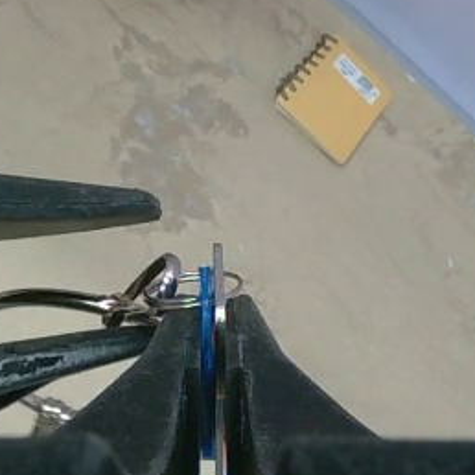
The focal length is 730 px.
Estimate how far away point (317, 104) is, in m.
0.625
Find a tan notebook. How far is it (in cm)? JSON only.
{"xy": [332, 94], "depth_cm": 63.6}
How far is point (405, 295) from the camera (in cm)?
61.3
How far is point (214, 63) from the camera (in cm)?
60.5
